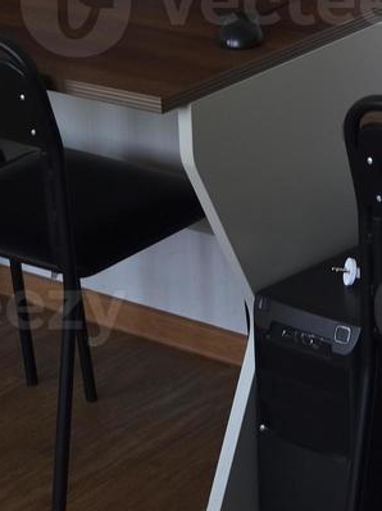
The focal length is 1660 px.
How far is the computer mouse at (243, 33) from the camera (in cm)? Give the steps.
Opposite edges: (219, 32), (262, 32)
Actual size: about 6.1 cm
Size in pixels = 262 - 219 = 43 px
Depth = focal length * actual size / size in pixels = 1660 * 6.1 / 43 = 235.5 cm
